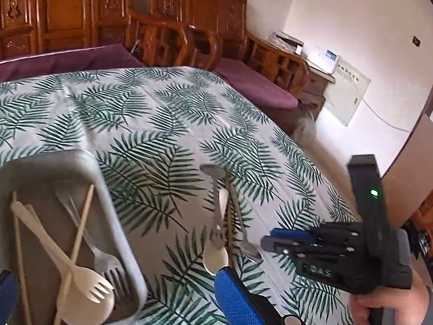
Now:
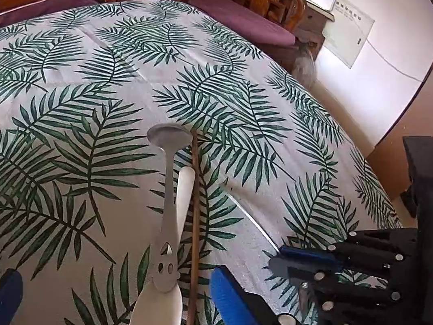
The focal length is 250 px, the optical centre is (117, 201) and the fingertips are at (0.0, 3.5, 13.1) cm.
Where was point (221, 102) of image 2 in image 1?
[240, 153]
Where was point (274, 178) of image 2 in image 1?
[271, 200]
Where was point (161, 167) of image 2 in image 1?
[208, 187]
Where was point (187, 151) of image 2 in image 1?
[221, 181]
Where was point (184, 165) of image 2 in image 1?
[221, 188]
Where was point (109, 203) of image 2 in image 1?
[181, 202]
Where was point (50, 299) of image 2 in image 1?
[154, 248]
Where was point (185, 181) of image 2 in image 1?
[223, 196]
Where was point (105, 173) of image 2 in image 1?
[177, 186]
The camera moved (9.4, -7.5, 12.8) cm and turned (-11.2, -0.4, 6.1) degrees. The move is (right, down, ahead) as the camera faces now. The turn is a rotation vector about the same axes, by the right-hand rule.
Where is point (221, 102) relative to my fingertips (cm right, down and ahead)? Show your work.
In image 1: (240, 153)
Lens distortion: too large to triangulate
Depth by eye ≈ 26.7 cm
Right of the camera ≈ 12.6 cm
Down from the camera ≈ -12.1 cm
Offset = (right, down, depth) − fingertips = (12.6, -12.1, 26.7) − (0.0, 3.5, 13.1) = (12.6, -15.6, 13.6) cm
Would closing now pinch that exact spot? no
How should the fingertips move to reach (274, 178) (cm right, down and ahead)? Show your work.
In image 1: (271, 200)
Lens distortion: noticeable, but triangulation still works here
Corrected for the turn = (271, 200) rotated by (11.2, 0.4, -6.1) degrees = (274, 133)
Parallax in y = 133 − 178 = -45 px
Pixels from centre = 133 − 201 = -68 px
Depth = (focal length × move down − pixels from centre × move ahead) / parallax = (250 × (-7.5) − (-68) × 12.8) / (-45) = (-1875 − (-870.4)) / (-45) = -1004.6 / (-45) = 22.3 cm
Right of the camera ≈ 16.4 cm
Down from the camera ≈ -2.4 cm
Offset = (right, down, depth) − fingertips = (16.4, -2.4, 22.3) − (0.0, 3.5, 13.1) = (16.4, -5.9, 9.2) cm
Would closing now pinch that exact spot? no
